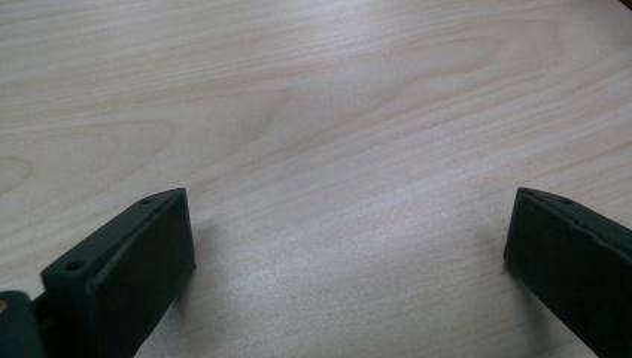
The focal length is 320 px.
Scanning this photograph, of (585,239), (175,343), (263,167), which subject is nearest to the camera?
(585,239)

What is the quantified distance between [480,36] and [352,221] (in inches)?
4.09

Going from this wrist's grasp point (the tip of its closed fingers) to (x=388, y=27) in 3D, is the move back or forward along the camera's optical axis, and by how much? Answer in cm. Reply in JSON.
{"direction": "forward", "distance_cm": 2.9}

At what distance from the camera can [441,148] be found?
0.375ft

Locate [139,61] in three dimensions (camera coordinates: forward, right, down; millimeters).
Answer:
(133, -73, -48)

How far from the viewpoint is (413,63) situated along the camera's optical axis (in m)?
0.133

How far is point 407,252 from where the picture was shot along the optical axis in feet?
0.320

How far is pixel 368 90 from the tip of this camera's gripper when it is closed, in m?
0.045

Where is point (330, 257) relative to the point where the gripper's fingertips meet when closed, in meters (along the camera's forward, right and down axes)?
(-0.017, -0.005, 0.016)

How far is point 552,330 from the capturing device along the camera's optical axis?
0.087 metres

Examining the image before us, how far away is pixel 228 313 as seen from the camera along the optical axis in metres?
0.090

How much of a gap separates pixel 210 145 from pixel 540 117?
0.401ft

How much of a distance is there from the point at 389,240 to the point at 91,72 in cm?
13.3

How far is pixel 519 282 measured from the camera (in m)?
0.093

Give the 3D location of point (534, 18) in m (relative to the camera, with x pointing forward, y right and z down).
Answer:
(0.145, 0.099, -0.073)

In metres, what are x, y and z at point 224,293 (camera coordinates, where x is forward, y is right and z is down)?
(0.092, -0.026, 0.033)

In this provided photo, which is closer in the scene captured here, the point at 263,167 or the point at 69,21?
the point at 263,167

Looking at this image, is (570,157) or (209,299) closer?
(209,299)

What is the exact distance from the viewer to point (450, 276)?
94mm

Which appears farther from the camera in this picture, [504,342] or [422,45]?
[422,45]

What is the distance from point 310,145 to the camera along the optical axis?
0.376 ft

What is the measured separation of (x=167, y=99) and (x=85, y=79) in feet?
0.120

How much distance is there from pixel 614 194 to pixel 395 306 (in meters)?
0.084

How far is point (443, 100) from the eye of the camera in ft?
0.407

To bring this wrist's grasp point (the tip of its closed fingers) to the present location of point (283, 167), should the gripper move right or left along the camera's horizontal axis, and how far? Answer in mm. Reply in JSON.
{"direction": "left", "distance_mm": 21}

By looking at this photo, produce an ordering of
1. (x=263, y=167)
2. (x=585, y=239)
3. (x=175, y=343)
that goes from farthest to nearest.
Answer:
1. (x=263, y=167)
2. (x=175, y=343)
3. (x=585, y=239)
